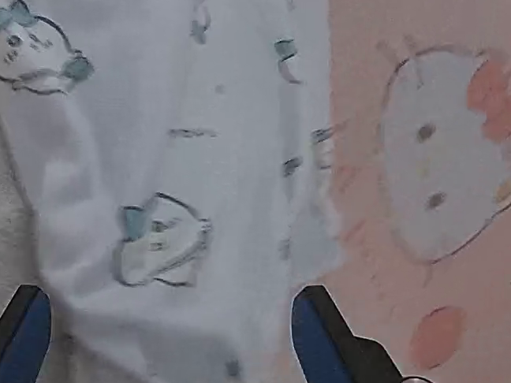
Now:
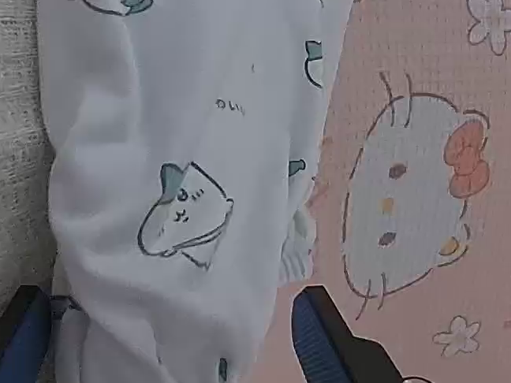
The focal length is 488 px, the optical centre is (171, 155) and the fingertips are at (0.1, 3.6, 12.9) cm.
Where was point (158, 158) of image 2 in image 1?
[120, 203]
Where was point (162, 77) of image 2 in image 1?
[112, 125]
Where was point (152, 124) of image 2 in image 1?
[111, 174]
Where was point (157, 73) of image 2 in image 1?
[108, 128]
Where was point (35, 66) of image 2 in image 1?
[8, 153]
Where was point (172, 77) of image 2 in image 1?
[120, 123]
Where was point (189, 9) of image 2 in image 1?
[127, 60]
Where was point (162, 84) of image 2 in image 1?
[113, 137]
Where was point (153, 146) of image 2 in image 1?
[115, 193]
